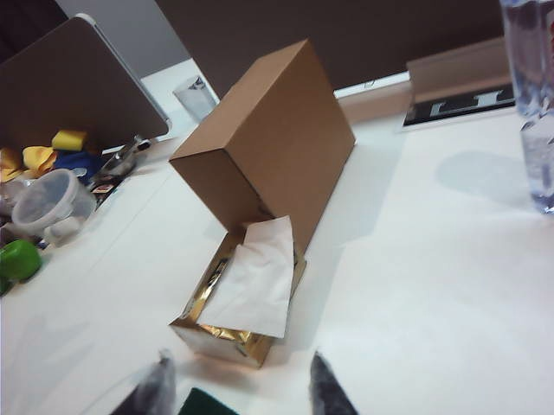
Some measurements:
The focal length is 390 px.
does the camera sit more than 200 millimetres from point [238, 157]
A. Yes
B. No
A
Calculate the distance from point [238, 157] to point [222, 350].
A. 133 millimetres
B. 197 millimetres
B
Estimate the distance between the camera and point [172, 238].
A. 682 millimetres
B. 397 millimetres
C. 134 millimetres
D. 231 millimetres
A
From the camera, how far is point [144, 39]?
A. 10287 millimetres
B. 2328 millimetres
C. 4893 millimetres
D. 21625 millimetres
B
